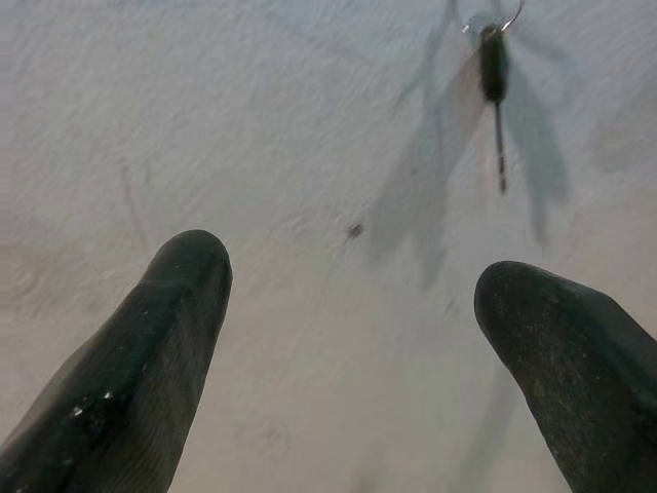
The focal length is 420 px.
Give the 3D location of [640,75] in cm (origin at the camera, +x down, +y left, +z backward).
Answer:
(-8.6, -15.8, -20.8)

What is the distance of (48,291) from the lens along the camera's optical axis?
0.635 feet

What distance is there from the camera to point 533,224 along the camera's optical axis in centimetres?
22.8

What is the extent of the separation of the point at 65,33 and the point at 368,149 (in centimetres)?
13.0

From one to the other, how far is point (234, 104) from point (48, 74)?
71mm

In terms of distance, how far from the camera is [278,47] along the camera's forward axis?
172mm

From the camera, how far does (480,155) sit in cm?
20.8

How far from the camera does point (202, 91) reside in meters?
0.173

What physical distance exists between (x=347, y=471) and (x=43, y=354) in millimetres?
197

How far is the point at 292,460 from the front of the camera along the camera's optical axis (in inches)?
10.39

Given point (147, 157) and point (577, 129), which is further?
point (577, 129)

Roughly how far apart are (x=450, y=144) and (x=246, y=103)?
3.89 inches

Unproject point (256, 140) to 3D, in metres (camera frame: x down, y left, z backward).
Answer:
(-0.047, 0.032, -0.185)

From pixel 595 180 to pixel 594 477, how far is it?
203mm

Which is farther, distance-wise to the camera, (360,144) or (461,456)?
(461,456)

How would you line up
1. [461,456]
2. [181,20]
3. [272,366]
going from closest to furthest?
[181,20] → [272,366] → [461,456]

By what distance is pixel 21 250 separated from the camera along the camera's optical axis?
7.25 inches

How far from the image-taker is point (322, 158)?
0.195m

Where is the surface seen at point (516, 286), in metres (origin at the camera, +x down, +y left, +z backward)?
(0.009, -0.040, -0.088)

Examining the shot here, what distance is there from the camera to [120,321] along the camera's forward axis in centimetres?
6.6

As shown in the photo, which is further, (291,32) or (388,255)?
(388,255)

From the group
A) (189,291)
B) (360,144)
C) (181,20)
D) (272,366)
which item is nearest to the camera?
(189,291)

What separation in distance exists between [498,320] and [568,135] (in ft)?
0.535
